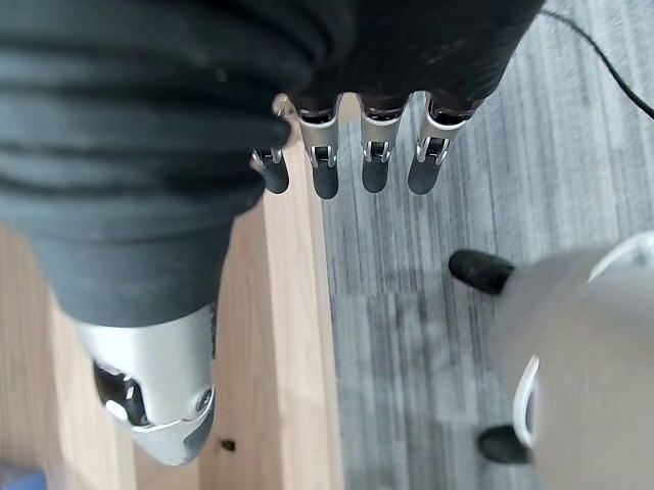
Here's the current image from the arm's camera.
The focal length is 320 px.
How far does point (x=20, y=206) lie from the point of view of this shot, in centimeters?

I'd say 4.9 centimeters.

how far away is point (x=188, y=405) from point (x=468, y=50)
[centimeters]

They're about 10.5 centimeters apart.

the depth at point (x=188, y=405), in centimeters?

8.2 centimeters from the camera.

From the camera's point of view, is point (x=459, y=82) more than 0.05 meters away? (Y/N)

Y

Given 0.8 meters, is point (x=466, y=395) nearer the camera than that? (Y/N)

Y

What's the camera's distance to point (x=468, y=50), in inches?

2.7 inches or so.

